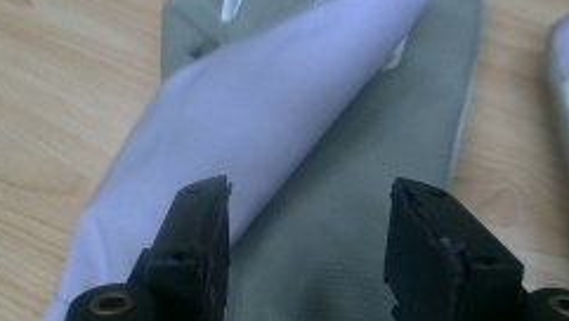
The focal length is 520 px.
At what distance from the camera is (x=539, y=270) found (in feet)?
0.534

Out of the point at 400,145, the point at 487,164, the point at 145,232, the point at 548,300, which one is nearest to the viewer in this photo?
the point at 548,300

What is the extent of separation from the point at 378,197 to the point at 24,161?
12.8 cm

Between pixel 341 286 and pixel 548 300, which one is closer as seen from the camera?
pixel 548 300

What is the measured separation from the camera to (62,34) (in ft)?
0.694

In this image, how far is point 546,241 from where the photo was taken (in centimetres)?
16.7

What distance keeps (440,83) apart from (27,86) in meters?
0.155

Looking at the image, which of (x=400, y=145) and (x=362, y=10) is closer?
(x=362, y=10)

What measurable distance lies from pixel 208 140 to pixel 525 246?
108 mm

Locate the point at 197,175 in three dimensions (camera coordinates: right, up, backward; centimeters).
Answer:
(-2.1, -0.4, -12.5)

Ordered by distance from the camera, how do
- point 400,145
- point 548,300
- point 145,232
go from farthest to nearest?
point 400,145, point 145,232, point 548,300

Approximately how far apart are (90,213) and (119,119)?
6.7 centimetres

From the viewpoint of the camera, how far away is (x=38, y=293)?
0.160 m

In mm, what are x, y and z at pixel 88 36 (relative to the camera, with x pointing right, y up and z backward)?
(-81, 51, -211)

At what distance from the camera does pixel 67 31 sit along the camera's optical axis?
212 millimetres

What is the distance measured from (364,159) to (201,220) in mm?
80

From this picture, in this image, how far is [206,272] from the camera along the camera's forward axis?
7.3 cm

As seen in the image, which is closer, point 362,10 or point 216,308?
point 216,308

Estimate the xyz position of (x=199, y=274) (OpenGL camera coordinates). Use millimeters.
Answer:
(-12, -16, -71)

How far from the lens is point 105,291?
69mm

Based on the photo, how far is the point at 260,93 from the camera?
0.457ft

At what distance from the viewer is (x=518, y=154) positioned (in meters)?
0.183

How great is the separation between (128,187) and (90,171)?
59mm
